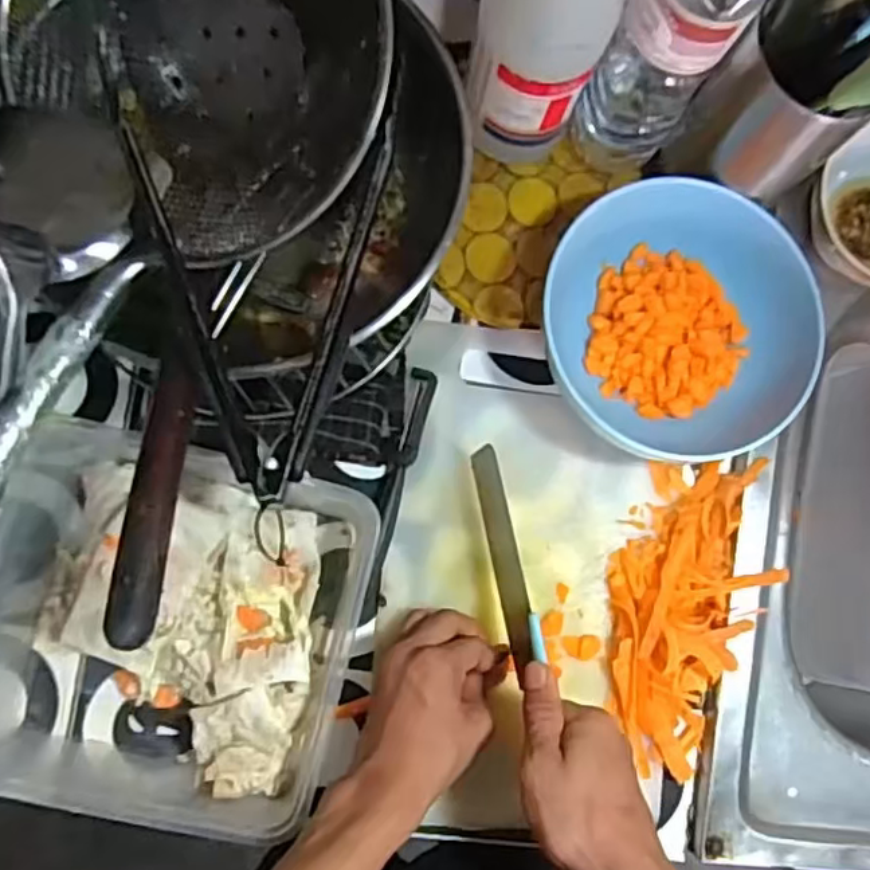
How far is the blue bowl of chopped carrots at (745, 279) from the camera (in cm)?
50.6
